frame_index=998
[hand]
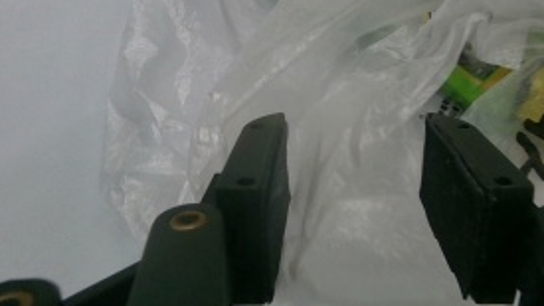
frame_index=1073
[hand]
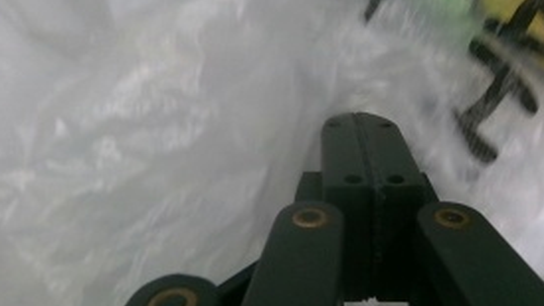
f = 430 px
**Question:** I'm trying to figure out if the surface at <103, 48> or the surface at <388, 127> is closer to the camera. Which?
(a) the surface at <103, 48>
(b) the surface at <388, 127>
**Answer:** b

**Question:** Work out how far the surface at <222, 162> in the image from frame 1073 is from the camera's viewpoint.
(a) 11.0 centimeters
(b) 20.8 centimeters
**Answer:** a

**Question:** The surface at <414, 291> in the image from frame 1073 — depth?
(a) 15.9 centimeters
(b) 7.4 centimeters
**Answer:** b

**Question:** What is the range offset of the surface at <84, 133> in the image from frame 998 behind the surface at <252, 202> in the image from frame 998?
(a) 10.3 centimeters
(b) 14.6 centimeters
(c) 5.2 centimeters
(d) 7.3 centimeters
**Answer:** a

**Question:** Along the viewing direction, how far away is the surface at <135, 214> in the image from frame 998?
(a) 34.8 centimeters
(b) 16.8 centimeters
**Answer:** b

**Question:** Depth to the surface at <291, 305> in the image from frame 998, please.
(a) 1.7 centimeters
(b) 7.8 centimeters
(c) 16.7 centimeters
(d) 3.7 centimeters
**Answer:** c

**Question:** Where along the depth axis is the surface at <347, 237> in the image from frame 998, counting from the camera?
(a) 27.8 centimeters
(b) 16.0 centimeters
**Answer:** b

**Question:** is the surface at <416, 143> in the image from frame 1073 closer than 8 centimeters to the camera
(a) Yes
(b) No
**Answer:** b

